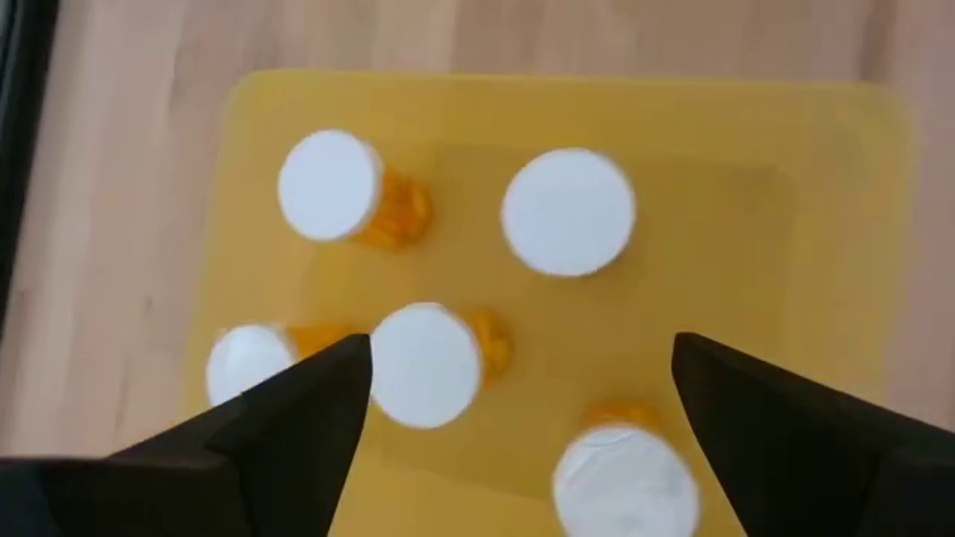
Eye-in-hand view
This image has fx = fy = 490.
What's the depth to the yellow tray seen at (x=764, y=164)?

Roughly 21.1 cm from the viewpoint.

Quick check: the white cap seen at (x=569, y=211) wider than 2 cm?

Yes

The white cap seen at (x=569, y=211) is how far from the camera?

Estimated at 16.6 cm.

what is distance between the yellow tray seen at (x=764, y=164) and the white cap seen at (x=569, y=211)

I'd say 10.8 cm.

